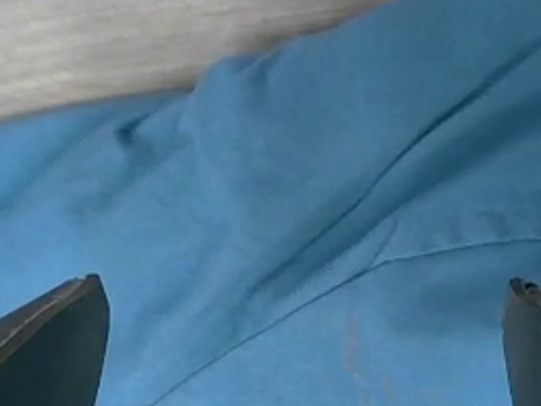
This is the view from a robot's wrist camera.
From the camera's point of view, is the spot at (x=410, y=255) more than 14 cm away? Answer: yes
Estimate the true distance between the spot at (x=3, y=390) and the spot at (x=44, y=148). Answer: 17.3 cm
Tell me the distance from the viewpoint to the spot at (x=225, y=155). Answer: 24.1 cm
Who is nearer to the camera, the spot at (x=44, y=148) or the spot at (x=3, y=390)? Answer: the spot at (x=3, y=390)
